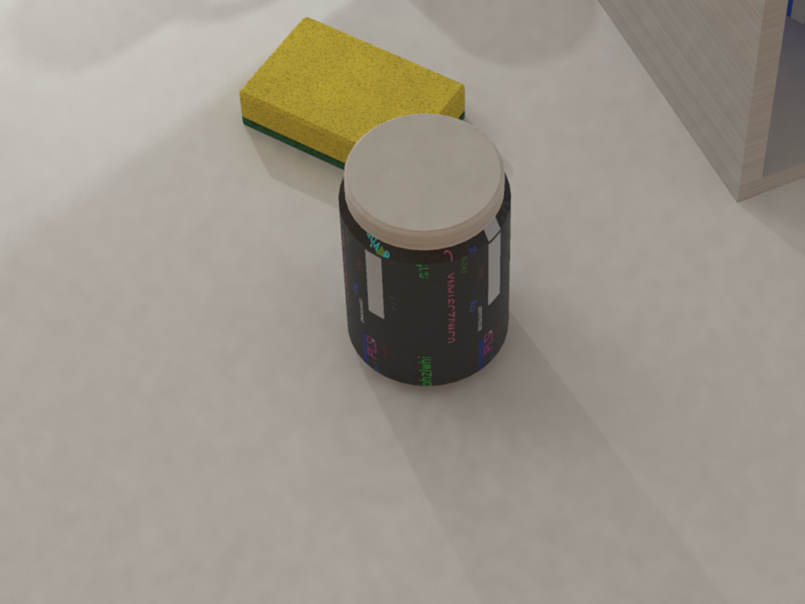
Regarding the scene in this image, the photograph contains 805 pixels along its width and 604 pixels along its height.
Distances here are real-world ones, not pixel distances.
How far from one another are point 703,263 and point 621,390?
0.329ft

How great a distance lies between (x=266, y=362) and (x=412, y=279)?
130 mm

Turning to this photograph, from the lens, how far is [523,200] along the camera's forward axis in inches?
53.61

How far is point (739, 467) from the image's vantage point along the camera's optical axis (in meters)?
1.248

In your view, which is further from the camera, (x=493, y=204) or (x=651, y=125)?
(x=651, y=125)

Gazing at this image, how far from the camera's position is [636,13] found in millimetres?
1404

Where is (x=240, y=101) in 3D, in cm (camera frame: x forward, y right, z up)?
(138.6, -9.5, 11.7)

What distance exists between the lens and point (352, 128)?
1.361m

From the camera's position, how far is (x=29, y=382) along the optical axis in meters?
1.292

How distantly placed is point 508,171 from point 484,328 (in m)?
0.150

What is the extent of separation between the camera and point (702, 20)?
1313mm

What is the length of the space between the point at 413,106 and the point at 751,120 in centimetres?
19.8

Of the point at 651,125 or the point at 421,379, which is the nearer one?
the point at 421,379

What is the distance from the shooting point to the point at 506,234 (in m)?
1.221

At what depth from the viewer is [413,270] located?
1.197 metres

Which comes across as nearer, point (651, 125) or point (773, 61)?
point (773, 61)

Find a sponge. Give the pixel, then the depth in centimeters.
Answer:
(339, 91), 137.8 centimeters

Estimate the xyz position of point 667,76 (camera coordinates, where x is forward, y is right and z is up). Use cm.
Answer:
(139.2, 15.6, 13.2)
